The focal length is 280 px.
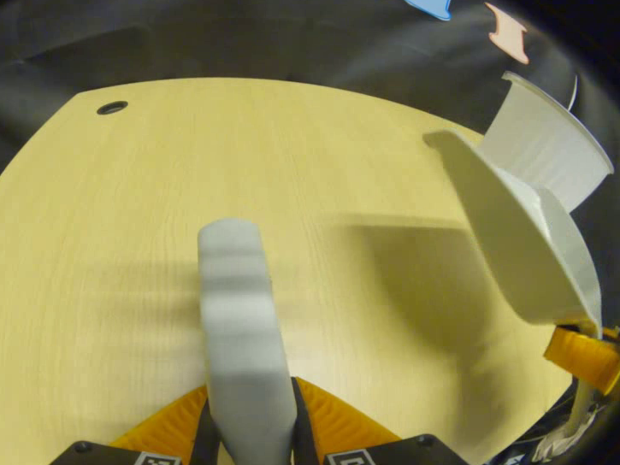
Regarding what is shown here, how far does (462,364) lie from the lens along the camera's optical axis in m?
0.201

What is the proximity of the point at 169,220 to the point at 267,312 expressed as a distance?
0.498 feet

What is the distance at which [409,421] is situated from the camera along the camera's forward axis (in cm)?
15.7

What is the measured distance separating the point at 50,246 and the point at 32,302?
63 mm

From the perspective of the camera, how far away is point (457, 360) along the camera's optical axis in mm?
202

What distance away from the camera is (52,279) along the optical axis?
0.479 feet

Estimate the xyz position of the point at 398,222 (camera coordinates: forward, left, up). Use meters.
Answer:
(0.291, -0.098, 0.014)

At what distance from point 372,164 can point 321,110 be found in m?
0.167

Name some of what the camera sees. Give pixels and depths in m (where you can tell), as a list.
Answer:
- dustpan (525, 249)
- bare worktop (88, 275): 0.160 m
- white bin (546, 150)
- broom (239, 317): 0.111 m

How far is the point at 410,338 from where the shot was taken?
205 mm

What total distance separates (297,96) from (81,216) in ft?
1.403

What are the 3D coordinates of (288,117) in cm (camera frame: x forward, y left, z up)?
(38.7, 2.4, 20.1)

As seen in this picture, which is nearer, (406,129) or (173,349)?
(173,349)

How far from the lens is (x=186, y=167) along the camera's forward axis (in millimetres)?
263

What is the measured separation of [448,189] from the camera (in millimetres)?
376

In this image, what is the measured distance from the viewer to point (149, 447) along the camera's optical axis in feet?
0.176

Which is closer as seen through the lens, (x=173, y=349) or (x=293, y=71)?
(x=173, y=349)

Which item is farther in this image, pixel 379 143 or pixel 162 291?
pixel 379 143
